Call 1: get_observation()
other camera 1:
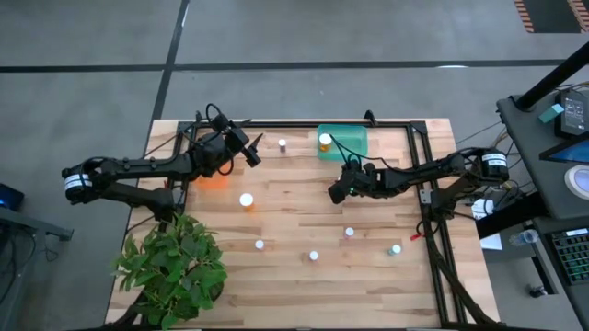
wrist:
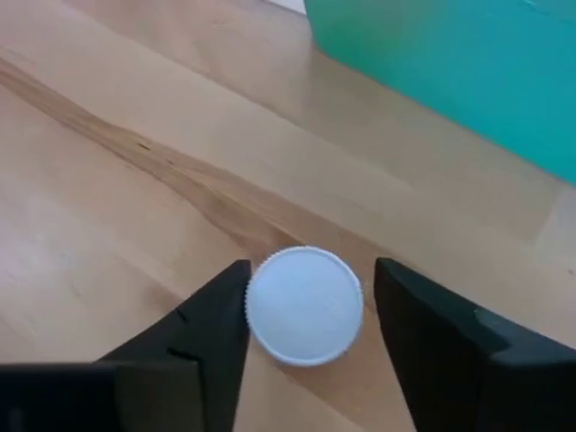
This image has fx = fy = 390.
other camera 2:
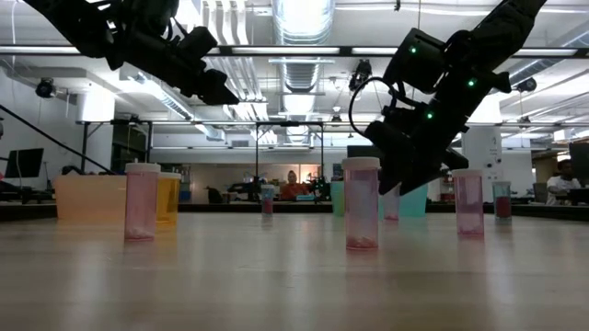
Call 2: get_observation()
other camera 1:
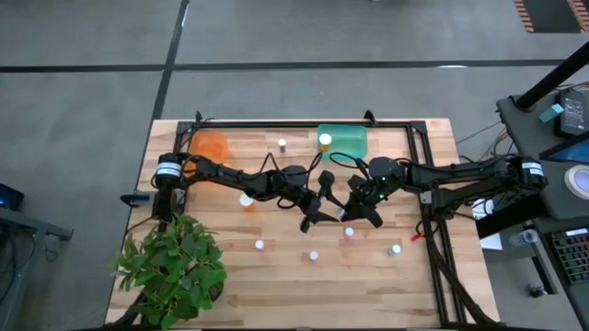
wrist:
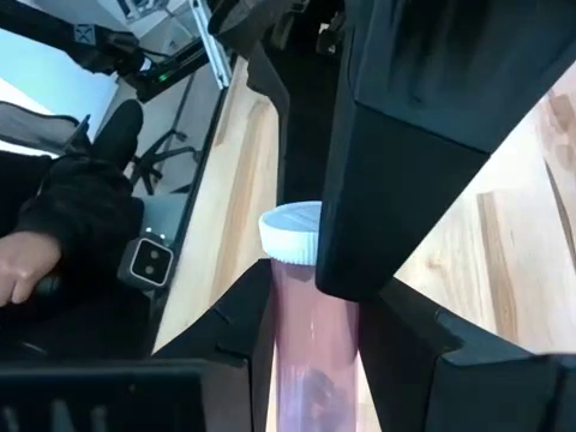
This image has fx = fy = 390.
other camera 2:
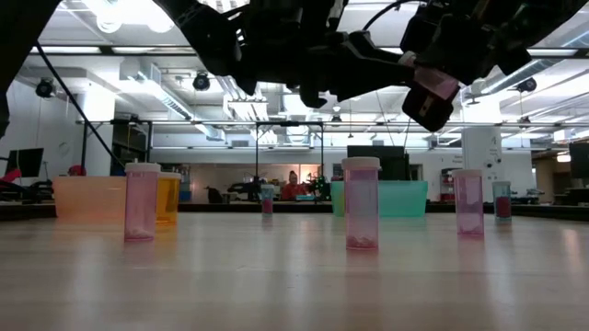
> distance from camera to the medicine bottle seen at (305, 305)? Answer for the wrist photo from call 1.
approximately 9.0 cm
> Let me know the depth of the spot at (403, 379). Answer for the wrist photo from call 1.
approximately 8.9 cm
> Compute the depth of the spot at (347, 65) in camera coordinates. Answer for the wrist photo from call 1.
approximately 17.8 cm
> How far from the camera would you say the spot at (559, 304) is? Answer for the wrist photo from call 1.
approximately 13.7 cm
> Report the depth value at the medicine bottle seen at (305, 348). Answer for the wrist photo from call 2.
approximately 8.6 cm
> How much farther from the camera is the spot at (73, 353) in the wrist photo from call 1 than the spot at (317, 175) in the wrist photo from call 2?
2.3 cm
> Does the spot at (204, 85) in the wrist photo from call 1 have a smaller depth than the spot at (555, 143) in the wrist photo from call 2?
yes
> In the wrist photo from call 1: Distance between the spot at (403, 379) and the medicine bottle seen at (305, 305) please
approximately 2.8 cm
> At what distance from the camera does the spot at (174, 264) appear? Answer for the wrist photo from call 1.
approximately 15.5 cm
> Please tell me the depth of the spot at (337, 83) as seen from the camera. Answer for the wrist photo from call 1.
approximately 17.6 cm
